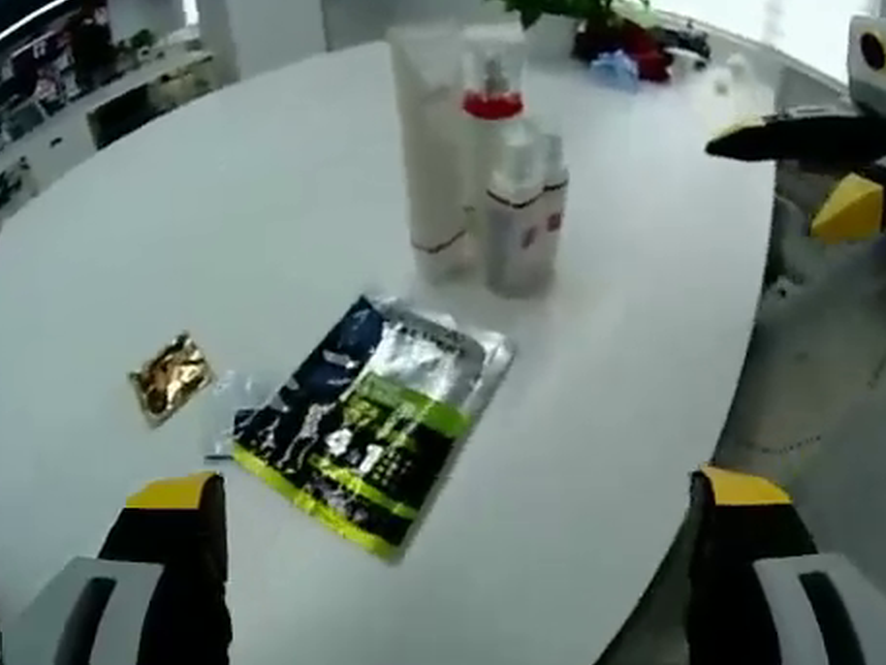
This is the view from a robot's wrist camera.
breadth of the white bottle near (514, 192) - 3.5 centimeters.
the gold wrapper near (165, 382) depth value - 24.8 centimeters.
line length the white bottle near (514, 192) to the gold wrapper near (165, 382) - 27.8 centimeters.
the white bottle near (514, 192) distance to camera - 23.8 centimeters.
